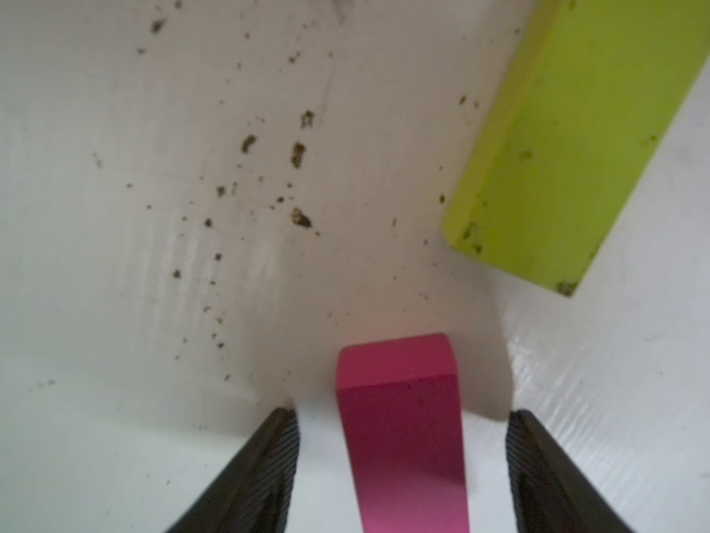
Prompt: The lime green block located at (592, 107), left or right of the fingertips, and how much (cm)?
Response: right: 3.4 centimetres

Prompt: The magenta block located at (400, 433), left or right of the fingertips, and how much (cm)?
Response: left: 0.1 centimetres

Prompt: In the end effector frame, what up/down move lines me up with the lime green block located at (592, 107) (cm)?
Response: up: 7.8 centimetres

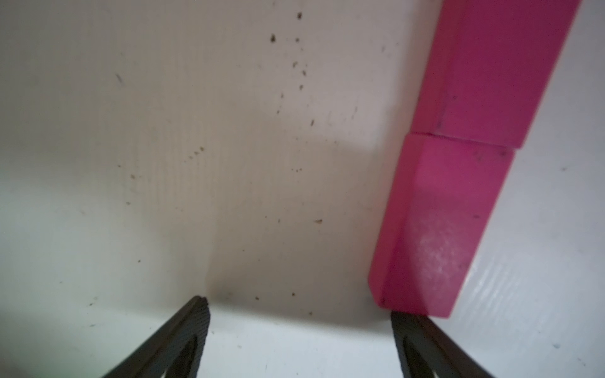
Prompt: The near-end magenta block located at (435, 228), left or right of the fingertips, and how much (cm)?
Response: right: 4.7 centimetres

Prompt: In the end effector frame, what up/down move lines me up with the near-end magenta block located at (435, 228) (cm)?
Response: up: 4.3 centimetres

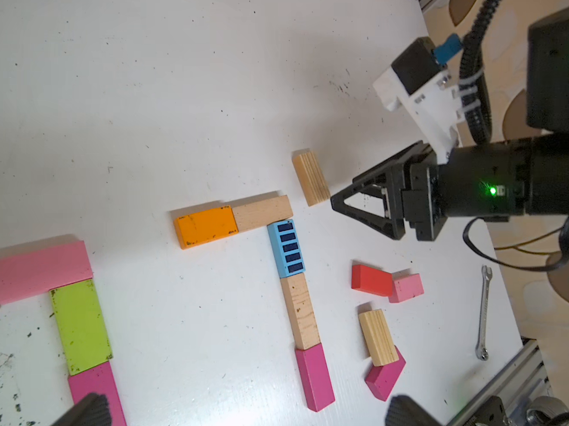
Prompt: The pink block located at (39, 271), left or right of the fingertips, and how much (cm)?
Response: left: 15.3 centimetres

